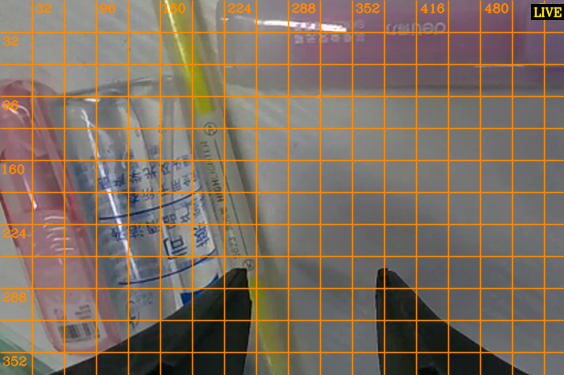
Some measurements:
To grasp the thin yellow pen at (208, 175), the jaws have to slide left.
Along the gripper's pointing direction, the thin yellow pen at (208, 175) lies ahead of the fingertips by 0.9 inches.
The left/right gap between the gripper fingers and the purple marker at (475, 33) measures 1.6 inches to the right.
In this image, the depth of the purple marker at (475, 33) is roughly 5.1 inches.
